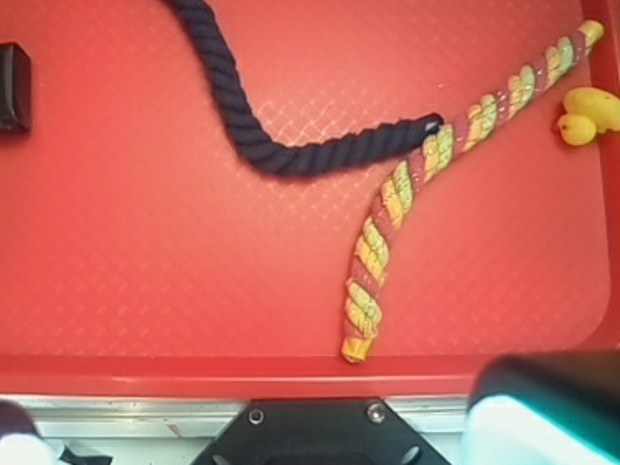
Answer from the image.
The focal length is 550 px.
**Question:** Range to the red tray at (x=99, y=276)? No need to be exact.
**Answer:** 11 inches

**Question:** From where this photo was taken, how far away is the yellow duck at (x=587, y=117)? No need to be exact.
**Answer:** 12 inches

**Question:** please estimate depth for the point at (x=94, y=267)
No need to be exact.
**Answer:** 11 inches

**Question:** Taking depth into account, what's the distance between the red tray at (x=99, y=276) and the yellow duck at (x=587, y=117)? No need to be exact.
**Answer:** 11 inches

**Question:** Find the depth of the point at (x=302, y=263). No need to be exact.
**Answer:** 12 inches

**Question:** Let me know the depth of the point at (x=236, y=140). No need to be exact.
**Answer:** 11 inches

